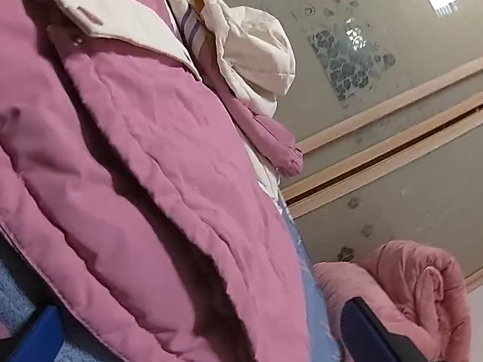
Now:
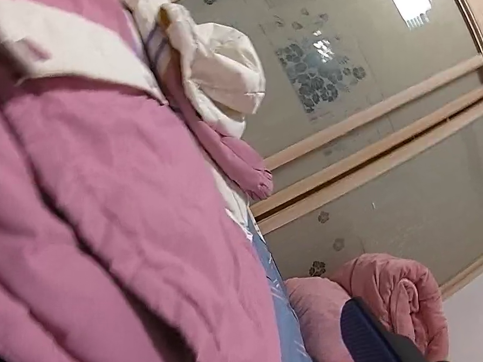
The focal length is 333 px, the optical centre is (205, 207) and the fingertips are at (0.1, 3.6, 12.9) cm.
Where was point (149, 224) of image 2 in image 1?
[188, 170]
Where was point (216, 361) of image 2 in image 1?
[244, 297]
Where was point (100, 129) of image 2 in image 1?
[145, 87]
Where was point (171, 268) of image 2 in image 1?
[207, 210]
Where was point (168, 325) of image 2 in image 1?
[201, 253]
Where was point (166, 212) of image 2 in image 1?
[203, 163]
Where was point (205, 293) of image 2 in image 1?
[237, 236]
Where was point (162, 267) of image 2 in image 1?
[198, 208]
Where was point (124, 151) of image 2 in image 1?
[166, 109]
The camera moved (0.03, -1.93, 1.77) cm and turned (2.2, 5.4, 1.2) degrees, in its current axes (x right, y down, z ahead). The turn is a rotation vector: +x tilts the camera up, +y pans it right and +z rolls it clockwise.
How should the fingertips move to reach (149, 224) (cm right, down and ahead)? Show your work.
Match in image 1: (188, 170)
Lens distortion: small
Corrected for the turn = (188, 170) rotated by (-2.2, -5.4, -1.2) degrees = (156, 183)
Shift in y = 183 − 224 = -41 px
Pixels from centre = 183 − 207 = -24 px
Depth = (focal length × move down − pixels from centre × move ahead) ÷ shift = (333 × (-1.93) − (-24) × 1.77) ÷ (-41) = (-642.69 − (-42.48)) ÷ (-41) = -600.21 ÷ (-41) = 14.6 cm
Right of the camera = (x − centre x) × depth ÷ focal length = (149 − 205) × 14.6 ÷ 333 = -2.5 cm
Down from the camera = (y − centre y) × depth ÷ focal length = (224 − 207) × 14.6 ÷ 333 = 0.7 cm
Offset = (right, down, depth) − fingertips = (-2.5, 0.7, 14.6) − (0.1, 3.6, 12.9) = (-2.6, -2.9, 1.7) cm
Would closing now pinch that exact spot? no
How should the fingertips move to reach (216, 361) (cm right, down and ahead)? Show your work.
Match in image 1: (244, 297)
Lens distortion: too large to triangulate
Depth by eye ≈ 14.2 cm
Right of the camera ≈ 0.5 cm
Down from the camera ≈ 7.1 cm
Offset = (right, down, depth) − fingertips = (0.5, 7.1, 14.2) − (0.1, 3.6, 12.9) = (0.4, 3.5, 1.3) cm
Would closing now pinch that exact spot? no
